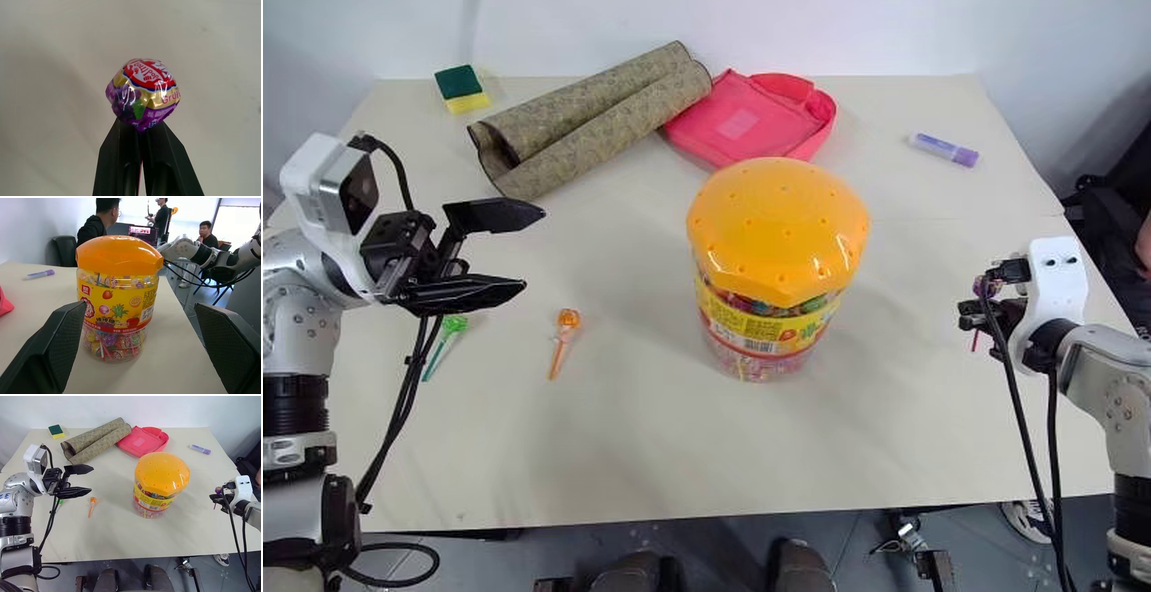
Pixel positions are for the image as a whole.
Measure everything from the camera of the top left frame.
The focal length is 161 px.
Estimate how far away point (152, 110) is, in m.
0.065
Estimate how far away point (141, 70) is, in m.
0.068
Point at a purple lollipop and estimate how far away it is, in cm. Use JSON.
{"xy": [142, 95], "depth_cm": 6.4}
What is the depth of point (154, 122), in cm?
6.7
